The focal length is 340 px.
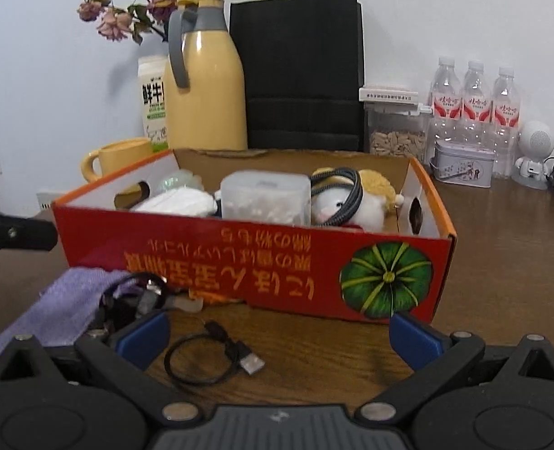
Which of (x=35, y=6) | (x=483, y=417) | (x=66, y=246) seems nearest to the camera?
(x=483, y=417)

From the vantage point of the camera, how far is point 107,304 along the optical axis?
21.4 cm

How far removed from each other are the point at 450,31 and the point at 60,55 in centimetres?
111.7

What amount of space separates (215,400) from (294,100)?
0.534 meters

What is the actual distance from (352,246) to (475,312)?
0.413ft

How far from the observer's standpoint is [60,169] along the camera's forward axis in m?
1.033

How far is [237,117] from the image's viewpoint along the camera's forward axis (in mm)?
534

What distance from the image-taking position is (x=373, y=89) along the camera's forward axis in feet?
1.613

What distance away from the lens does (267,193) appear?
23.9 cm

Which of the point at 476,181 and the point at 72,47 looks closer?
the point at 476,181

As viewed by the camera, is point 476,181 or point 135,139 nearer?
point 476,181

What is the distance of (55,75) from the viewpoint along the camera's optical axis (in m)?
0.880

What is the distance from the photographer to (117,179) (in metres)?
0.349

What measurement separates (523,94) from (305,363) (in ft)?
2.248

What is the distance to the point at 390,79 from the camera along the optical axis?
61.3 cm

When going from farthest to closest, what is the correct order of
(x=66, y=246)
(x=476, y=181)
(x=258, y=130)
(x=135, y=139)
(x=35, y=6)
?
(x=35, y=6)
(x=258, y=130)
(x=135, y=139)
(x=476, y=181)
(x=66, y=246)

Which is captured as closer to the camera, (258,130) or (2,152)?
(258,130)

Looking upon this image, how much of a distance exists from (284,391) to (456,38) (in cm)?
68.4

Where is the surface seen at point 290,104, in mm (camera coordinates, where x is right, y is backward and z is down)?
(25, -593, -221)

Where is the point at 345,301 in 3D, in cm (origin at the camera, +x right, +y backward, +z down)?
(4.5, -21.7, 5.0)

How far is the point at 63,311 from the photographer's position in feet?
0.704

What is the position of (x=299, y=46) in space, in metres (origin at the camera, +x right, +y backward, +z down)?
(0.040, -0.547, -0.322)

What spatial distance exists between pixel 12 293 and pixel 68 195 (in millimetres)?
118
